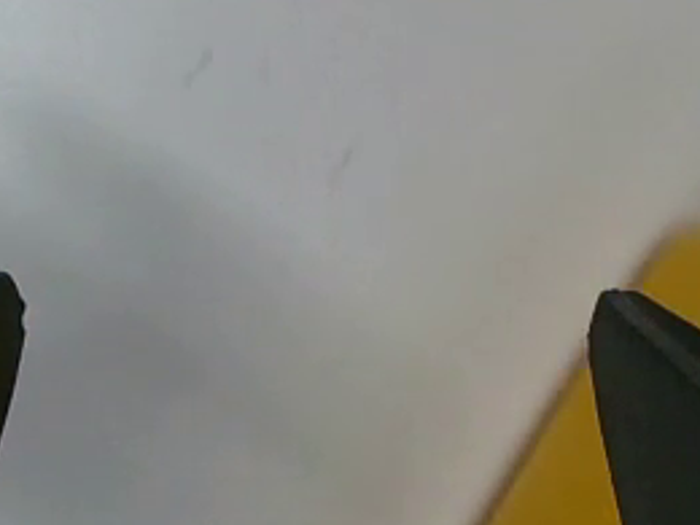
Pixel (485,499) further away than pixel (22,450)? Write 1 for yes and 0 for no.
1
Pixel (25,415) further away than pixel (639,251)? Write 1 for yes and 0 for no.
0
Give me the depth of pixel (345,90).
about 38.2 cm
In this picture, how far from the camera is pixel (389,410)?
about 40.5 cm
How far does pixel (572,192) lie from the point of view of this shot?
about 42.5 cm
